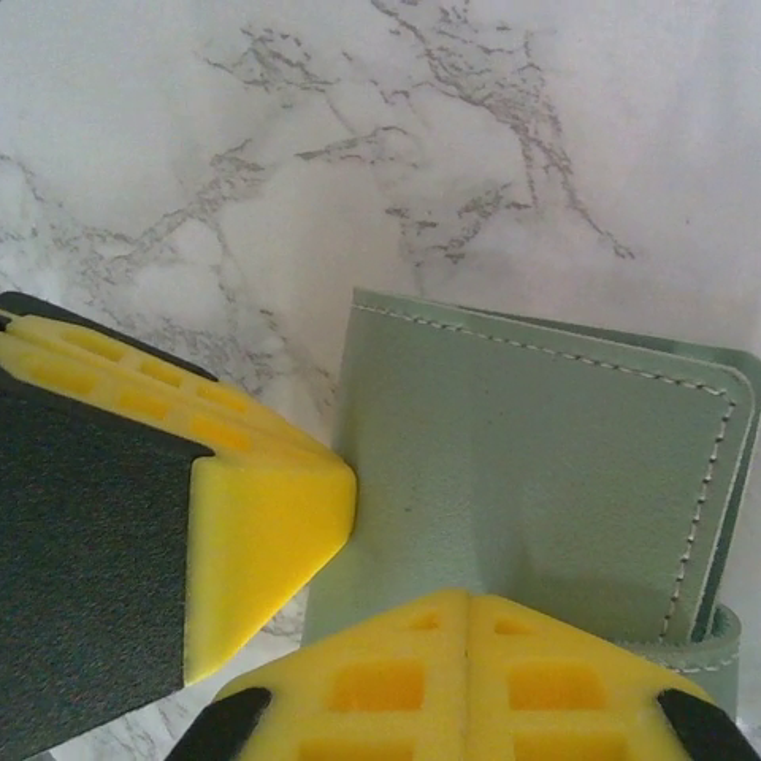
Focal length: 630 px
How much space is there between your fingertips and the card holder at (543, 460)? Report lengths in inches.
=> 1.1 in
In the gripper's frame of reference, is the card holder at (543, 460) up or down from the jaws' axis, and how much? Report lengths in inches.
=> up: 0.8 in
